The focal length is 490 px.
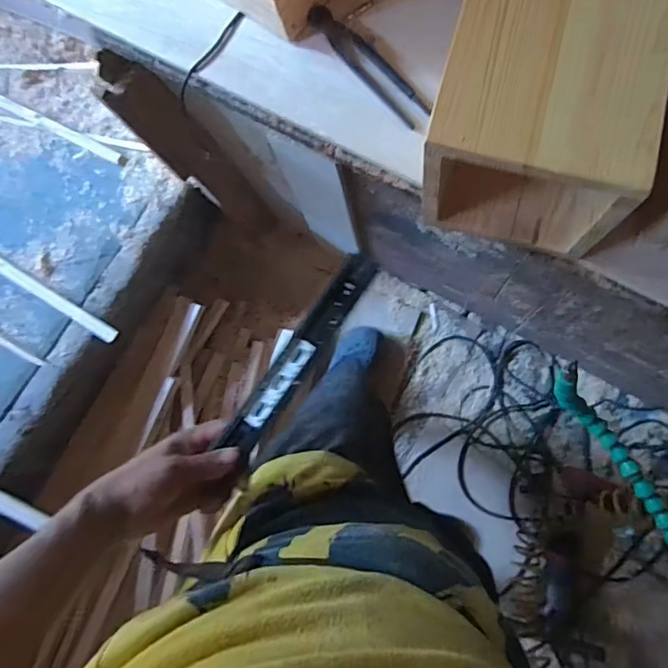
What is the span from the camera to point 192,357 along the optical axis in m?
1.276

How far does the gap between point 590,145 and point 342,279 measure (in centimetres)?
25.6

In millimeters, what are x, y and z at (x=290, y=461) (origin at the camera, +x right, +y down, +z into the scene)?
(-41, 133, 561)

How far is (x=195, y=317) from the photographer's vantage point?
124.5cm

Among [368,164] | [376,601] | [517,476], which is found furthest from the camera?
[517,476]

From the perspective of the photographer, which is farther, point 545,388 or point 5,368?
point 545,388

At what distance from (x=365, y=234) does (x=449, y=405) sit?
0.532 metres

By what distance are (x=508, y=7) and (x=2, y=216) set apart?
120.2cm

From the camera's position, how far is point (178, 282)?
137.2 centimetres

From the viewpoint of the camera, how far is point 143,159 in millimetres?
1152

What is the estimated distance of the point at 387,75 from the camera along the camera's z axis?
24.24 inches

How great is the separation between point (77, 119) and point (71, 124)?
1.8cm

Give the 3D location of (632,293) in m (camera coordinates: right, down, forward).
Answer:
(0.360, -0.048, 0.544)

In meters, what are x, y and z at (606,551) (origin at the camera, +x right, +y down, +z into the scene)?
(0.694, 0.546, 1.229)

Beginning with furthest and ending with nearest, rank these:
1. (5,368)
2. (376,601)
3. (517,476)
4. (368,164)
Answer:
1. (517,476)
2. (5,368)
3. (368,164)
4. (376,601)

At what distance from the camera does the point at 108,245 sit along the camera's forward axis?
1160mm

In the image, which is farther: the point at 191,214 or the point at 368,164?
the point at 191,214

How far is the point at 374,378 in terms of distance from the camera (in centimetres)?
136.0

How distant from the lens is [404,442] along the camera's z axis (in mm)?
1343

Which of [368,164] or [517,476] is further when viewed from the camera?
[517,476]

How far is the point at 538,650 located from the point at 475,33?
4.241ft

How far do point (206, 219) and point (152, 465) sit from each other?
3.184 ft

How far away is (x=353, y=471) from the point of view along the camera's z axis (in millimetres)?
578
